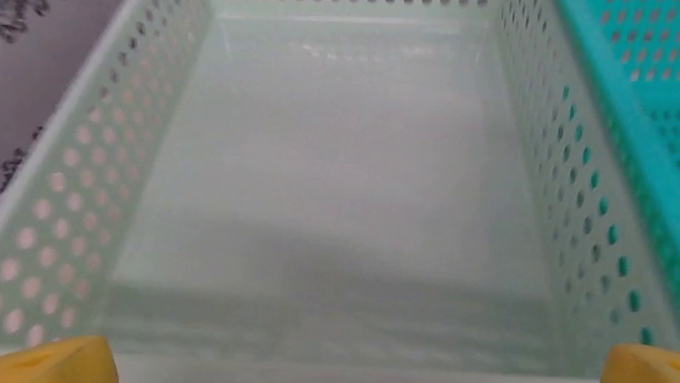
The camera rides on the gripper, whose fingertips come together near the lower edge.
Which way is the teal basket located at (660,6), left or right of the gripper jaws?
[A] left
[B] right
B

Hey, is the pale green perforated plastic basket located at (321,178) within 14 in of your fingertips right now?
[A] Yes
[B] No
A

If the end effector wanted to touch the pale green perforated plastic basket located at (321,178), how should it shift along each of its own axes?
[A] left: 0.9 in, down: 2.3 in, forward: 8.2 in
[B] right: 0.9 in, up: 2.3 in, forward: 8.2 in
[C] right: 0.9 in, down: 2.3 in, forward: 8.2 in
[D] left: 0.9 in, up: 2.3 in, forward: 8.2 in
A

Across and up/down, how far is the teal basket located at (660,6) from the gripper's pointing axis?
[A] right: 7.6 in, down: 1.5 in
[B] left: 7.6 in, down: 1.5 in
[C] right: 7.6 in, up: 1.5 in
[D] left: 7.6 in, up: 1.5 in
C

